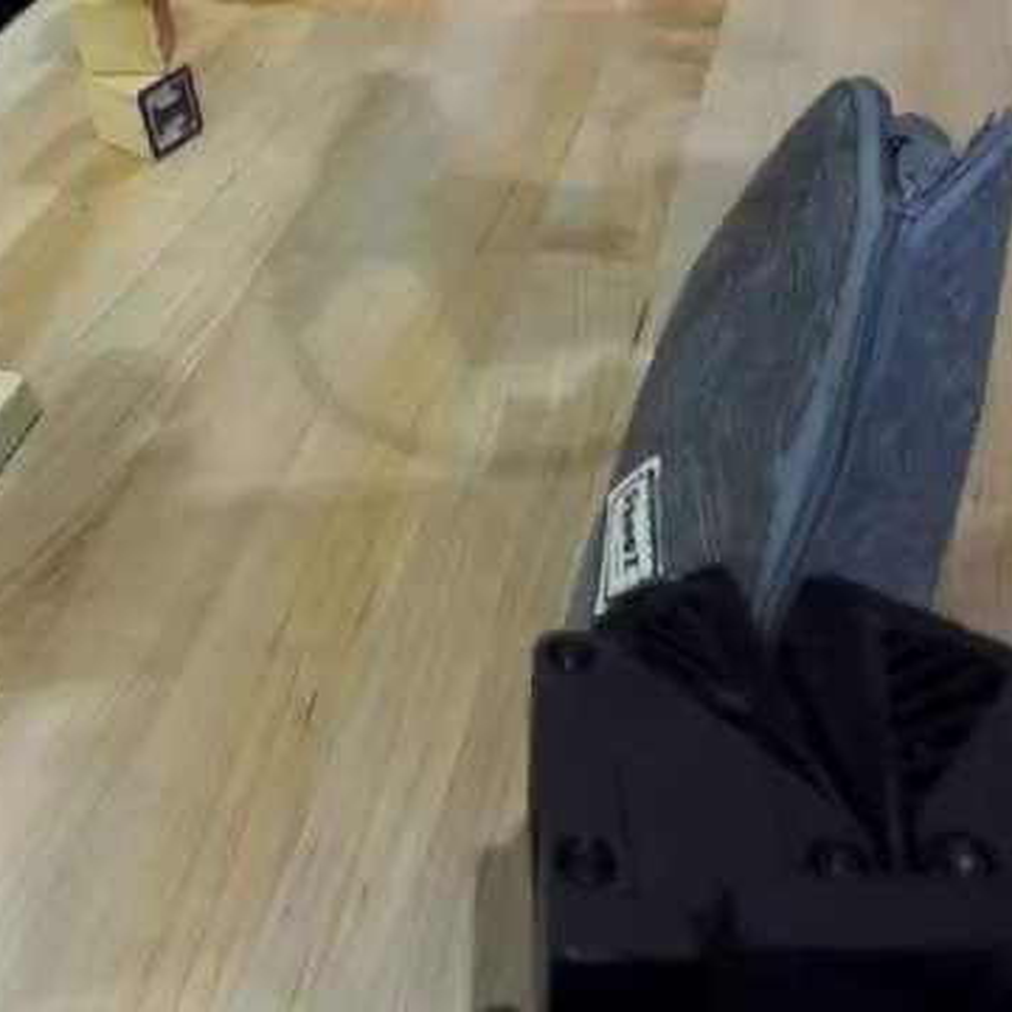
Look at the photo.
required jaw opening for the small labelled wooden block near (141, 108): 4.1 cm
farther from camera (the small labelled wooden block near (141, 108) vs the small white label): the small labelled wooden block
